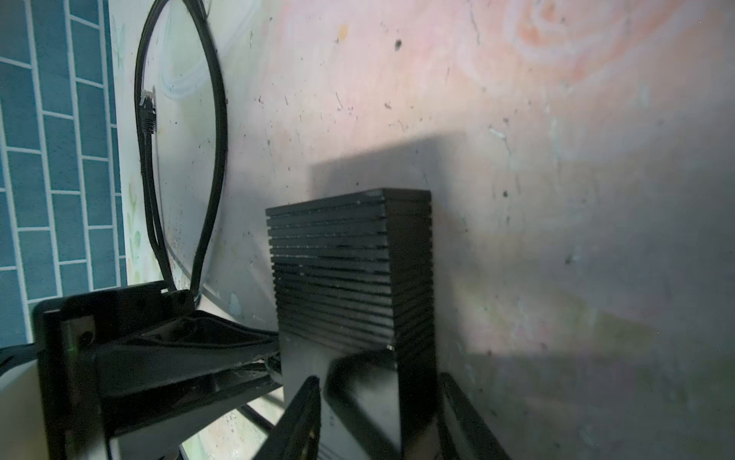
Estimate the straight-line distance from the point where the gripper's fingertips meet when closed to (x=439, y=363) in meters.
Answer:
0.03

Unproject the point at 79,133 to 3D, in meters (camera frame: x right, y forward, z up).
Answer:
(-0.541, 0.475, 0.184)

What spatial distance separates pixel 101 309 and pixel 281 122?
121mm

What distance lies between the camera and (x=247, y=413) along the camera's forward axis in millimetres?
202

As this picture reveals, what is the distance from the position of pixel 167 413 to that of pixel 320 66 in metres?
0.17

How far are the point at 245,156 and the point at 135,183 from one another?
0.36 m

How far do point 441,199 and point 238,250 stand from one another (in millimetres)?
164

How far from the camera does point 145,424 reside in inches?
4.29

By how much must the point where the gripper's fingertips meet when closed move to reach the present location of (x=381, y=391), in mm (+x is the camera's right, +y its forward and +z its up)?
(3, -15, 8)

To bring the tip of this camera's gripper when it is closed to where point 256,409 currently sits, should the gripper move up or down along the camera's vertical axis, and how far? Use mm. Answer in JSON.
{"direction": "down", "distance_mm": 69}

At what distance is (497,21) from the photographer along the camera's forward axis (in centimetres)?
7.6

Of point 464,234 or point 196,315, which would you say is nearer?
point 464,234

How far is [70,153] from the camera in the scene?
472mm

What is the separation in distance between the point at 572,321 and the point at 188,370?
0.14 m

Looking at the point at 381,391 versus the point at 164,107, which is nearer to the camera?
the point at 381,391

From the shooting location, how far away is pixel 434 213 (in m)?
0.09

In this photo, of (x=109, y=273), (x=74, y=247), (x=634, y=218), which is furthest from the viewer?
(x=109, y=273)

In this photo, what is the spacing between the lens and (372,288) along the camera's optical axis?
0.08 m

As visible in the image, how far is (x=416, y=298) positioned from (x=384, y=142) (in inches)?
2.32

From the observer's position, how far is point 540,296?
0.246 ft

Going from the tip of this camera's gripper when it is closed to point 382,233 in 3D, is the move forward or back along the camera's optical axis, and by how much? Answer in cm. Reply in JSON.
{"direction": "back", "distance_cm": 2.0}

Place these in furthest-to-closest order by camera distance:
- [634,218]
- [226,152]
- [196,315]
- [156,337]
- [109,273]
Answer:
[109,273] > [226,152] > [196,315] > [156,337] > [634,218]

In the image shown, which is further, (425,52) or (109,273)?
(109,273)

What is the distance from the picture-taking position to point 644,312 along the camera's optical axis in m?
0.06

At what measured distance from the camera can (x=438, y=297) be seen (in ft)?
0.31

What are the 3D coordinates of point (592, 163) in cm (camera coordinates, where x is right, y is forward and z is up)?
(5.5, 6.6, 1.9)

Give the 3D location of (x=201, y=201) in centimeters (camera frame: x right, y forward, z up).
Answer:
(-15.7, 23.4, 3.3)
